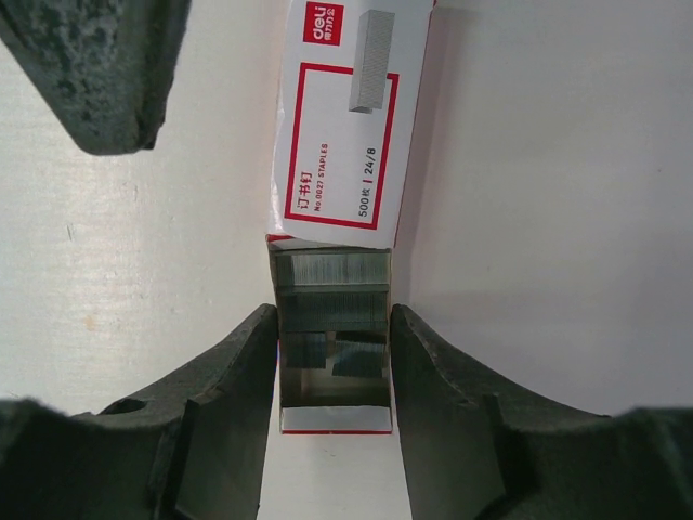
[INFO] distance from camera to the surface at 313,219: 13 cm
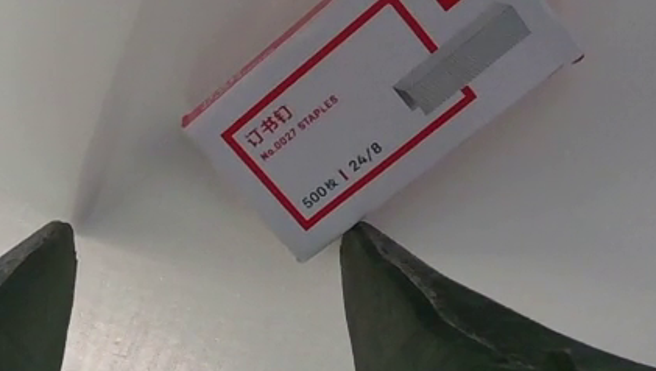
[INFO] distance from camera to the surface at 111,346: 16 cm
